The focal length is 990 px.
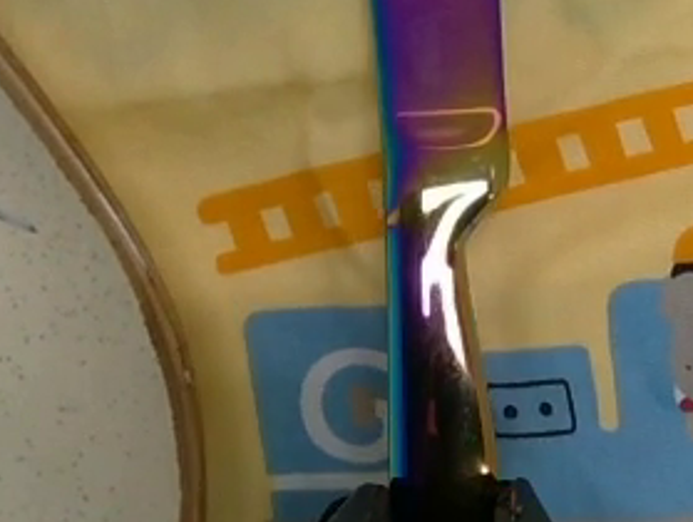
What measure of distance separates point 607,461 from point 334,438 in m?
0.046

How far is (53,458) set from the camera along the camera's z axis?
0.164m

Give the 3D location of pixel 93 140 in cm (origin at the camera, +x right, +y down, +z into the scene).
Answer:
(-4.0, -1.9, 16.9)

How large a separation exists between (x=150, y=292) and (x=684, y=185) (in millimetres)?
84

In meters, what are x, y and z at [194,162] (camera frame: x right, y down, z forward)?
(-0.024, -0.015, 0.167)

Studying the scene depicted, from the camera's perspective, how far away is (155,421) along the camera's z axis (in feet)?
0.529

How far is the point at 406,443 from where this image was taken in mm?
146

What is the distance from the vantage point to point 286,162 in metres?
0.164

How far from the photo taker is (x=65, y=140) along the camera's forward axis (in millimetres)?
150

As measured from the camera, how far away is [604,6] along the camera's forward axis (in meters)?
0.156

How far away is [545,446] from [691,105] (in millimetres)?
60

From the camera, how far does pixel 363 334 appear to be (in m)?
0.163

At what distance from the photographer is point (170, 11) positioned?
0.166 m

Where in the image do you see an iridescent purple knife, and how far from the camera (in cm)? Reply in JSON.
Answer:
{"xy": [428, 21], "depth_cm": 15.3}

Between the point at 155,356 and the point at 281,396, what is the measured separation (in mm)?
22
